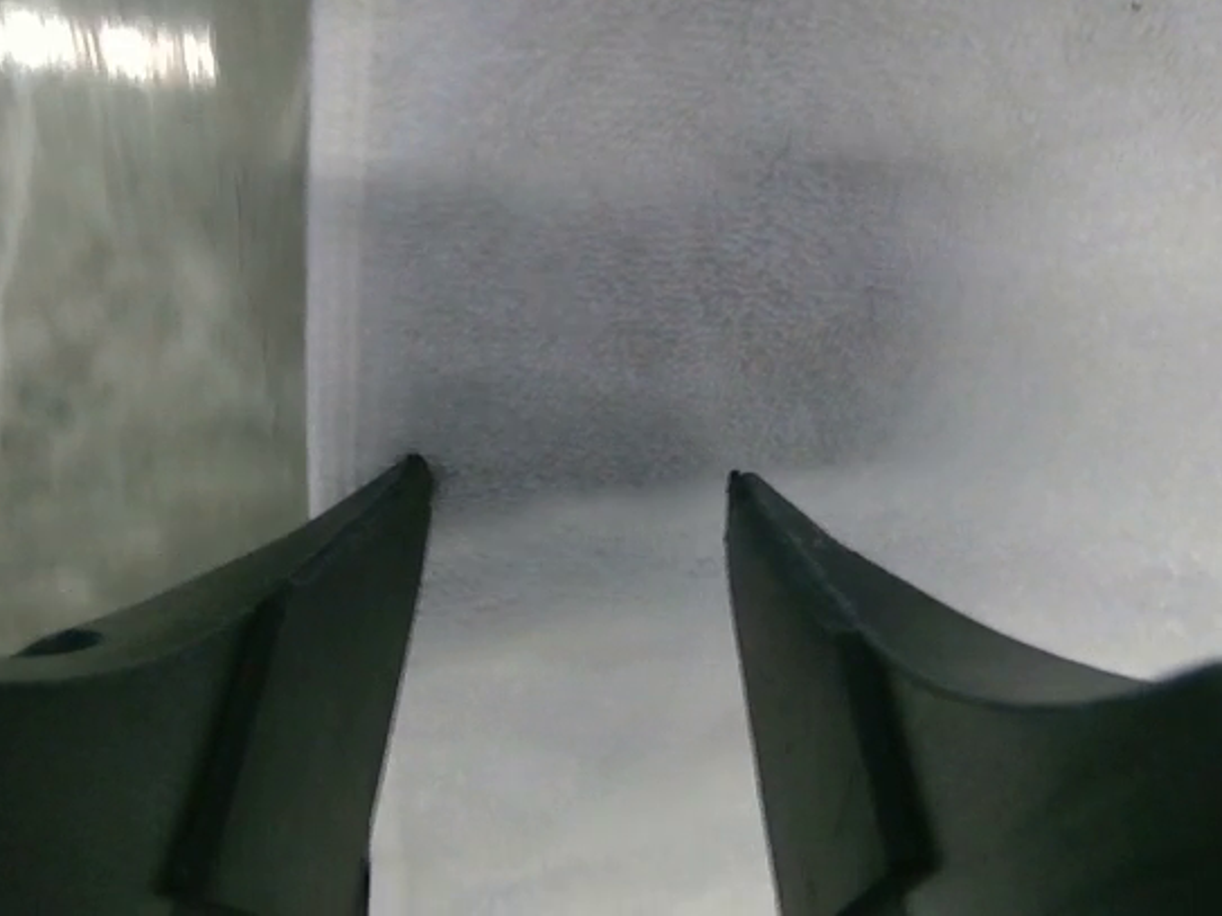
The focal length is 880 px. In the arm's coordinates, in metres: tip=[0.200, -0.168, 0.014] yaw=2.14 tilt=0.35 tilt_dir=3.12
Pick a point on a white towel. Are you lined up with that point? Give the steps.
White towel: pixel (874, 172)
Going straight down, the gripper lands at: (568, 462)
Offset right in the picture ≈ 0.047 m
Offset up in the picture ≈ 0.051 m
Picture right, in the arm's axes = (cos(yaw), sin(yaw)) = (cos(2.14), sin(2.14)) = (-0.539, 0.842)
Picture up, in the arm's axes = (-sin(yaw), cos(yaw)) = (-0.842, -0.539)
Move = offset right · picture right + offset up · picture up = 0.047 · (-0.539, 0.842) + 0.051 · (-0.842, -0.539) = (-0.068, 0.012) m
New position = tip + move = (0.200, -0.168) + (-0.068, 0.012) = (0.132, -0.156) m
Distance to move = √((-0.068)² + 0.012²) = 0.069 m
Lined up (within 0.02 m)? 0.069 ≥ 0.02, so no
